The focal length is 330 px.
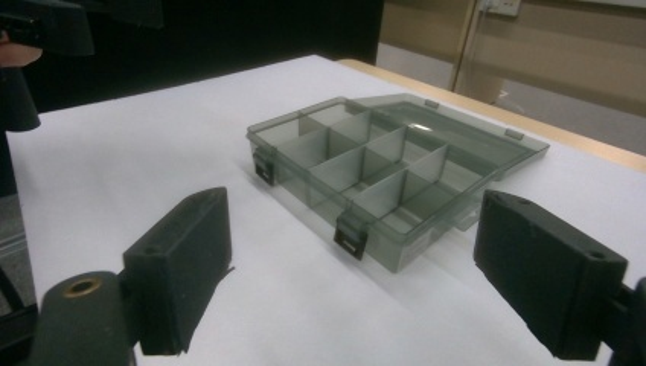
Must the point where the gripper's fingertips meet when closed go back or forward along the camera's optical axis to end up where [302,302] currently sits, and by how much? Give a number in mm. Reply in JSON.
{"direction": "forward", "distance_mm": 103}

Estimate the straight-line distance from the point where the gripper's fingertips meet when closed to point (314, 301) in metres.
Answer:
0.127

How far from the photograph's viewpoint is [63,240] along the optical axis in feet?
0.843

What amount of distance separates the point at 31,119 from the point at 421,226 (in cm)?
30.9

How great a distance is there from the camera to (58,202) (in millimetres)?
293

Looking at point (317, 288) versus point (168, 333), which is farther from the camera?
point (317, 288)

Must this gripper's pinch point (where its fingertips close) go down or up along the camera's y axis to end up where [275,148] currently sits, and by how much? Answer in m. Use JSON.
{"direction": "up", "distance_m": 0.037}

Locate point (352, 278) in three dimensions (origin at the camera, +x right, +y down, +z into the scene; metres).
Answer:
(0.021, 0.067, 0.232)

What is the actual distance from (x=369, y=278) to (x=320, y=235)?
54mm

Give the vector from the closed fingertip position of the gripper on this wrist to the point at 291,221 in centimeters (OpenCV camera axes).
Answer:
(-3.4, 2.6, 16.6)

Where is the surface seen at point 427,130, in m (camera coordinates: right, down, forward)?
(0.131, -0.066, 0.413)

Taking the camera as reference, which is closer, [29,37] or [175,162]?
[29,37]

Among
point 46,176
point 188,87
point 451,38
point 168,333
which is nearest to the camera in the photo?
point 168,333

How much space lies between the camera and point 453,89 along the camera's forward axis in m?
1.738

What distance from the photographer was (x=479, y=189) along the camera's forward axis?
258 millimetres

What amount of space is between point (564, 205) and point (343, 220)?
0.721ft

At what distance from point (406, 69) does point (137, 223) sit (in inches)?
87.12

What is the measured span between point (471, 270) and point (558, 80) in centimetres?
156.8

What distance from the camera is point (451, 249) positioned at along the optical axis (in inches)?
10.11

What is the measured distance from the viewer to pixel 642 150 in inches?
66.56

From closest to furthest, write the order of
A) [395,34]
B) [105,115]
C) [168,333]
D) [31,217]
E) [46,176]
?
[168,333] → [31,217] → [46,176] → [105,115] → [395,34]

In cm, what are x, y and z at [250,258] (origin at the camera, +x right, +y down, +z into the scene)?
(-5.3, 5.6, 24.5)

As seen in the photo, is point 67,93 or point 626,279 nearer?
point 626,279

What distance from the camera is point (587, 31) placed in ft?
4.163

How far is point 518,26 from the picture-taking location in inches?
56.75

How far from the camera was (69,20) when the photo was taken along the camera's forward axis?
0.165 m

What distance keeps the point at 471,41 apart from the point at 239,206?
1712 millimetres
